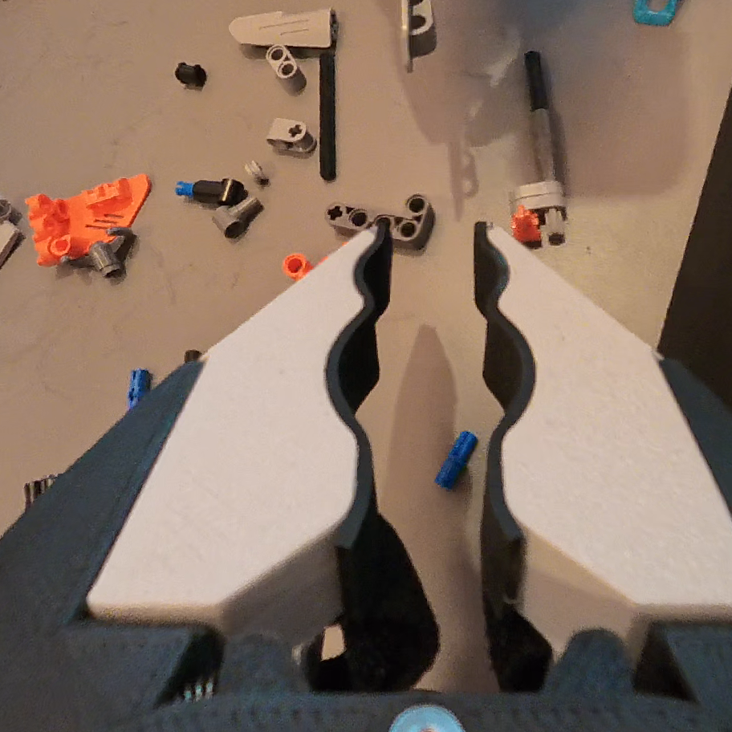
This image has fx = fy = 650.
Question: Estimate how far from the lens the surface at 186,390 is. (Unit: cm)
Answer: Approximately 9.3 centimeters

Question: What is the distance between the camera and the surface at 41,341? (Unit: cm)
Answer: Approximately 23.0 centimeters

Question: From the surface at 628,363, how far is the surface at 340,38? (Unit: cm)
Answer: Approximately 17.6 centimeters

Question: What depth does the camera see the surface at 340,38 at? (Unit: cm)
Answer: Approximately 21.5 centimeters

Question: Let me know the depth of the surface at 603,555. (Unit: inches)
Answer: Approximately 2.7 inches

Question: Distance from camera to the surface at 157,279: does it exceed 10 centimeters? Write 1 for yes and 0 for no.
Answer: 1

